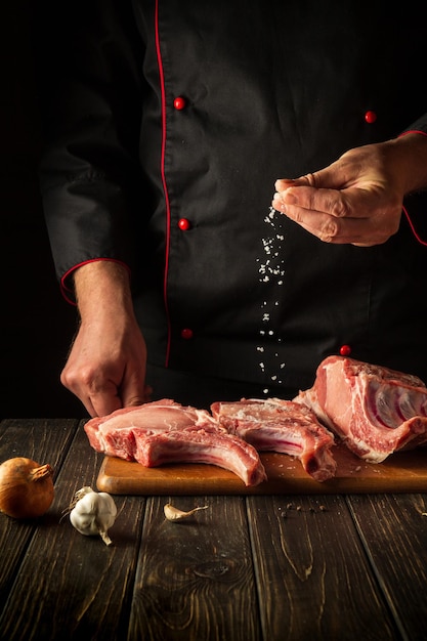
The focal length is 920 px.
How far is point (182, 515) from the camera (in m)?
0.778
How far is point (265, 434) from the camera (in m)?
0.890
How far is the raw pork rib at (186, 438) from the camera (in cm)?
86.1
